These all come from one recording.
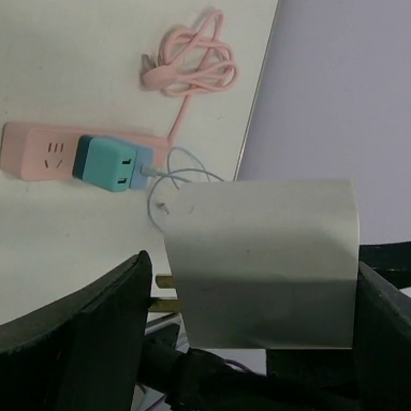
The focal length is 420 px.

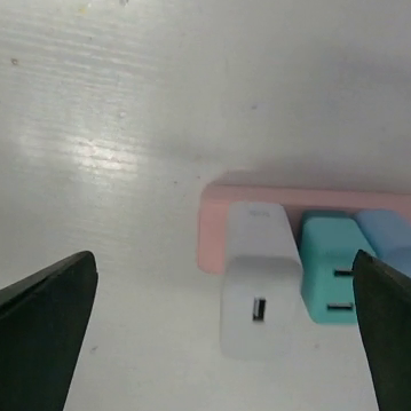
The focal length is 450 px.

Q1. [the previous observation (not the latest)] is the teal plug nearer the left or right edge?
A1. left

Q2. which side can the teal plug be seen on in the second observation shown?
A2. right

